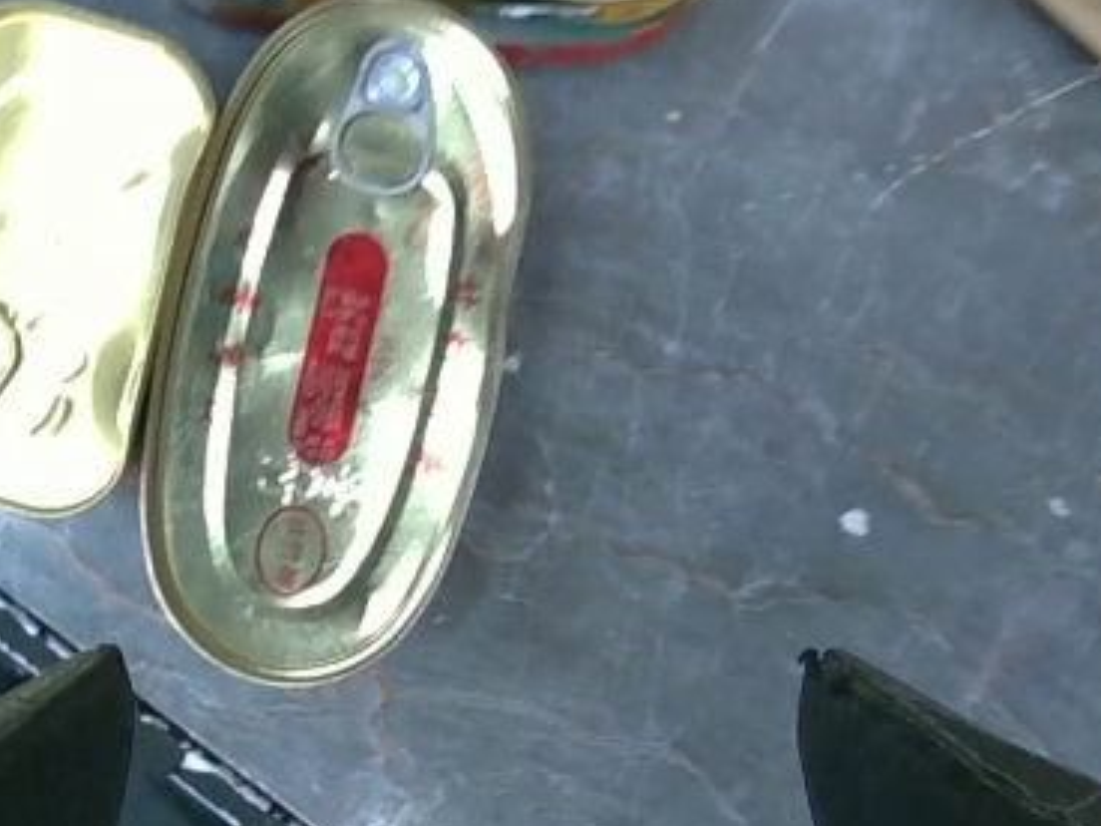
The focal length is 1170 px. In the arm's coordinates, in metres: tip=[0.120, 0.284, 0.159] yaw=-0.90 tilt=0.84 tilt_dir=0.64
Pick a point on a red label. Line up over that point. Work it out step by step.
Red label: at (327, 408)
Where the gripper would land: (438, 599)
Error right in the image ~ -0.025 m
Error up in the image ~ 0.046 m
Image right, in the arm's axes = (cos(yaw), sin(yaw)) = (cos(-0.90), sin(-0.90)) = (0.622, -0.783)
Image up, in the arm's axes = (-sin(yaw), cos(yaw)) = (0.783, 0.622)
Move = error right * image right + error up * image up = -0.025 * (0.622, -0.783) + 0.046 * (0.783, 0.622) = (0.020, 0.048) m
New position = tip + move = (0.120, 0.284) + (0.020, 0.048) = (0.140, 0.332) m
Distance to move = sqrt(0.020**2 + 0.048**2) = 0.052 m
Lined up to begin with (within 0.02 m)? 0.052 >= 0.02, so no
